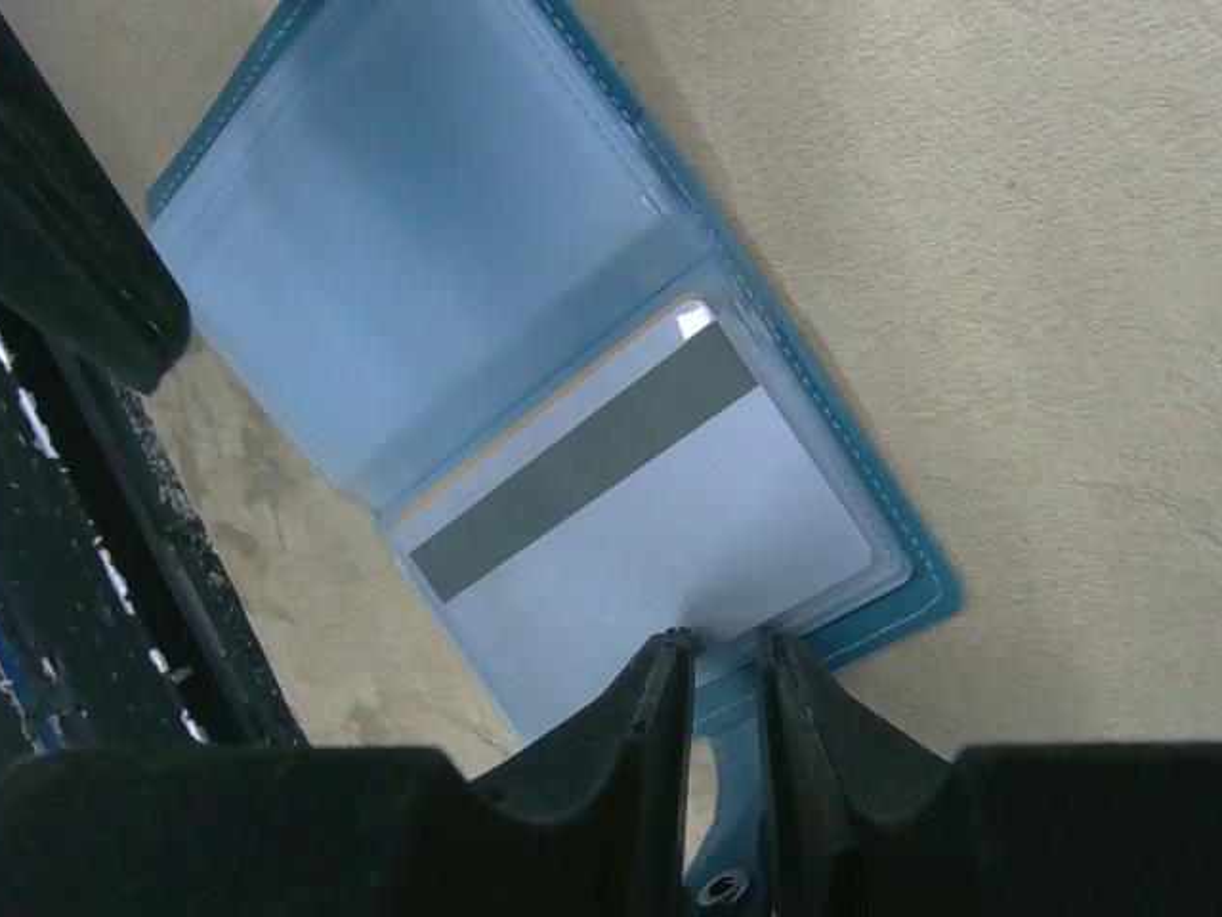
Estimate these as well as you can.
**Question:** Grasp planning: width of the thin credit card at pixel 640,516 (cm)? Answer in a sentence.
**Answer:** The real-world width of the thin credit card at pixel 640,516 is close to 4.9 centimetres.

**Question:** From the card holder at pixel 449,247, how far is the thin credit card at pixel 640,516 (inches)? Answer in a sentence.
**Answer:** The card holder at pixel 449,247 and the thin credit card at pixel 640,516 sit about 2.3 inches from each other.

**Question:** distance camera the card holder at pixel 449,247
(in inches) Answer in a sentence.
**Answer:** From where the picture was taken, the card holder at pixel 449,247 is about 5.8 inches away.

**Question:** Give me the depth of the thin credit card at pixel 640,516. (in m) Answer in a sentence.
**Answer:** From where the picture was taken, the thin credit card at pixel 640,516 is about 0.152 metres away.

